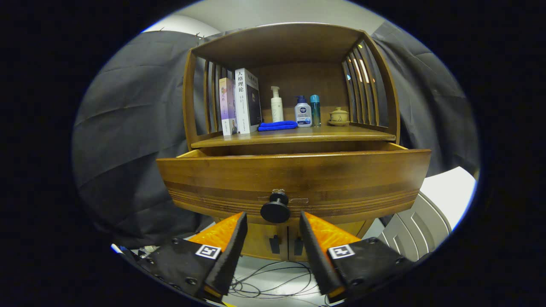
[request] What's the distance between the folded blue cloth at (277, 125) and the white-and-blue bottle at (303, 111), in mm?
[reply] 113
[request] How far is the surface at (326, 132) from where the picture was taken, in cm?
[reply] 31.5
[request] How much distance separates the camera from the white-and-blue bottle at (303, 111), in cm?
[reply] 47.7
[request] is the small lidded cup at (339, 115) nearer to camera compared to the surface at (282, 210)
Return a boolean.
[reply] false
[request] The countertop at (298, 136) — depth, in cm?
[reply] 28.7
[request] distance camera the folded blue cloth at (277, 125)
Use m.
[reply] 0.465
